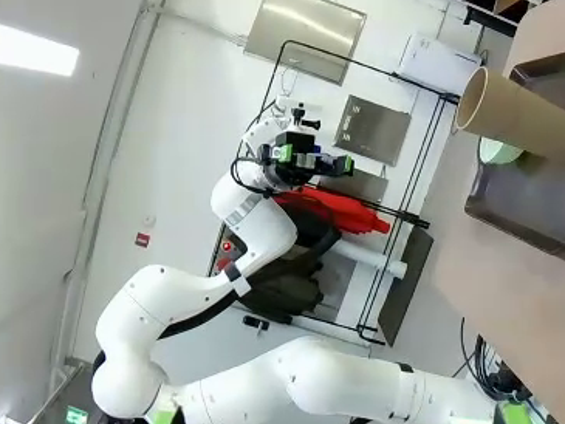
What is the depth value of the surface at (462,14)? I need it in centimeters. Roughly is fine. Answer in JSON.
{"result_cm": 413}
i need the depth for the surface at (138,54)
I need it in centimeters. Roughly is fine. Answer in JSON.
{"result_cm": 401}
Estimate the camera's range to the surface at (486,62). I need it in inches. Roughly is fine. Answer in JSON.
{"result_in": 155}
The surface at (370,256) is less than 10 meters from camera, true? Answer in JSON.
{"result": true}
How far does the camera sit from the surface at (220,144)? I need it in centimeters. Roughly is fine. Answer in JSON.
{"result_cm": 431}
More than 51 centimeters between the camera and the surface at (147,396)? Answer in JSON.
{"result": true}
